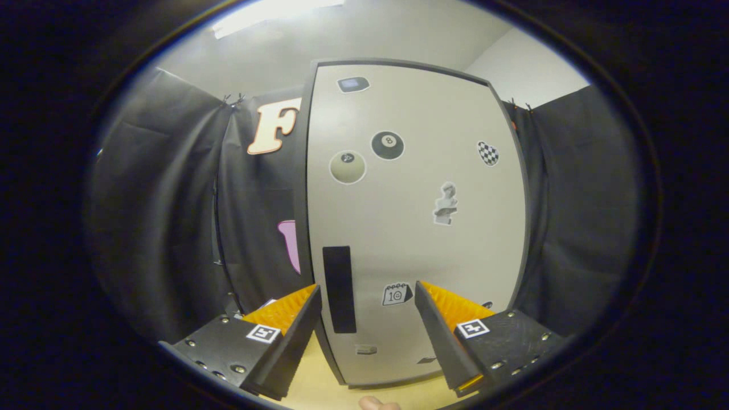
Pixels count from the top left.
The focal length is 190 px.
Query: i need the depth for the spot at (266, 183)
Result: roughly 67.3 cm
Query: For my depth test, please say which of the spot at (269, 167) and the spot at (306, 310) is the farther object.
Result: the spot at (269, 167)
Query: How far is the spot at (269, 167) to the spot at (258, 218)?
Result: roughly 24.2 cm
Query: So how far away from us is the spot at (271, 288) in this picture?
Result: roughly 64.9 cm
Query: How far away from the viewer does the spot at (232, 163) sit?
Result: roughly 65.8 cm
